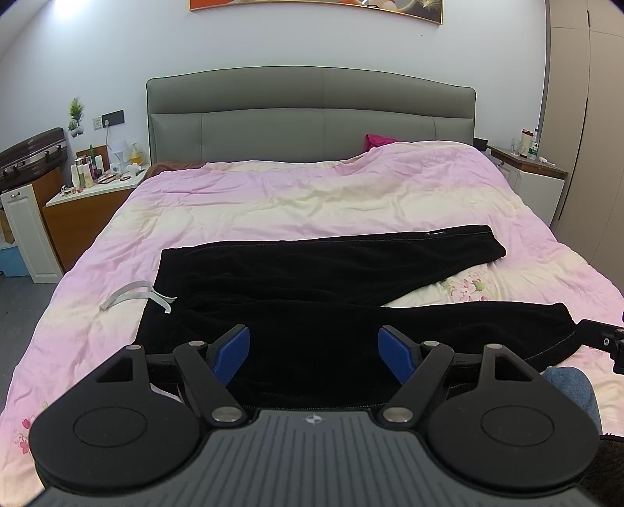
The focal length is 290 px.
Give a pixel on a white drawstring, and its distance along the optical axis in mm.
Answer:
[139,284], 584 mm

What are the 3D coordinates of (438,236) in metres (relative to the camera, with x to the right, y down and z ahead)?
(0.367, -0.065, 0.804)

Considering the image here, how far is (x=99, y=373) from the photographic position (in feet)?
0.218

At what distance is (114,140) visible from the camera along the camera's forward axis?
141.5 cm

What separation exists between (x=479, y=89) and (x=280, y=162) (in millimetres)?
1455

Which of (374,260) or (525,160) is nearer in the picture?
(374,260)

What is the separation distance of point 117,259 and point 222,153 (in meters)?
0.906

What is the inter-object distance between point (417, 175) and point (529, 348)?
33.30 inches

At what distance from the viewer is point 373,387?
0.429 m

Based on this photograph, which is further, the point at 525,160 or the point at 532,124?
the point at 532,124

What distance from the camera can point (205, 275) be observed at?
61.0 centimetres

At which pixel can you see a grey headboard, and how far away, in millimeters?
(312, 113), 1379 millimeters

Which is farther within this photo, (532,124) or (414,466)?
(532,124)

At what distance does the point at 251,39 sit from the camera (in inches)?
49.44

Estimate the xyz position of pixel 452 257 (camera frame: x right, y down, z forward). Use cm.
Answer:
(37.6, -0.2, 72.3)

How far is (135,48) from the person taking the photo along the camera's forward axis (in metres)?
1.138

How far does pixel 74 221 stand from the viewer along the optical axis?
1.228 metres

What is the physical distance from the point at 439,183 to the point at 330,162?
0.530m

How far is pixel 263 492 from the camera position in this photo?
38mm
